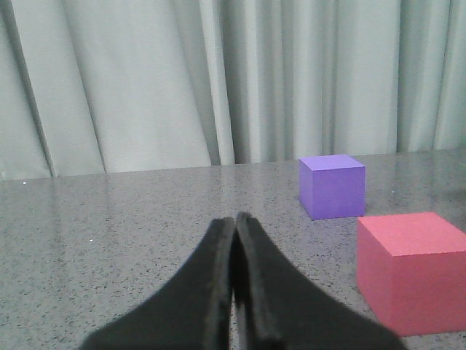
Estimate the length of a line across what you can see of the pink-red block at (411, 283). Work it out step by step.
Actual span ≈ 8.4 cm
Opposite edges: (411, 214), (411, 335)
Span in pixels = 335 - 214 = 121 px
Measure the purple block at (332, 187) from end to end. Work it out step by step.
Actual span ≈ 7.7 cm
Opposite edges: (300, 187), (365, 187)
Span in pixels = 365 - 300 = 65 px
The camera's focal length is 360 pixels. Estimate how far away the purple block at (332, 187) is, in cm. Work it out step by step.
Depth = focal length * actual span / span in pixels = 360 * 7.7 / 65 = 42.6 cm
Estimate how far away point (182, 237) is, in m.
0.393
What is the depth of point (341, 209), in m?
0.412
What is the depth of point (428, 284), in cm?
22.5
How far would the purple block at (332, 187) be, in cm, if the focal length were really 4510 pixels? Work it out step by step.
Depth = focal length * actual span / span in pixels = 4510 * 7.7 / 65 = 534.3 cm
